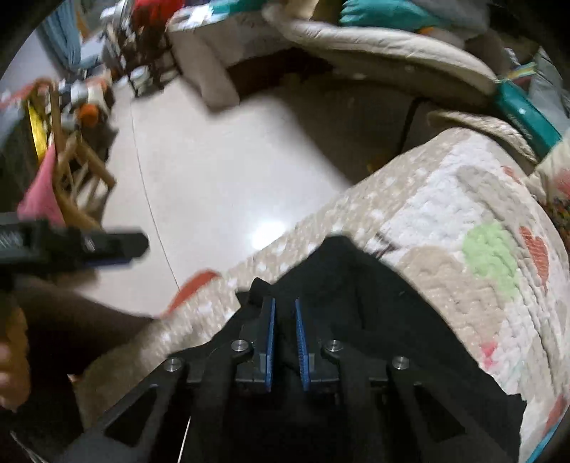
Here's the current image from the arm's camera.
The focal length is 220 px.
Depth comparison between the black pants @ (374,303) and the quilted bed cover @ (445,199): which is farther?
That would be the quilted bed cover.
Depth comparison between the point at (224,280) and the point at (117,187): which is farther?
That would be the point at (117,187).
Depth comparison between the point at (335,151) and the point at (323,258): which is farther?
That would be the point at (335,151).
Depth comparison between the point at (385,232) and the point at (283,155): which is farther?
That would be the point at (283,155).
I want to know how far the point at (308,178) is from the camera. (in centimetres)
That's 62.5 centimetres.
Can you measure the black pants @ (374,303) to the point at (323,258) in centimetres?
It's about 5.1 centimetres.
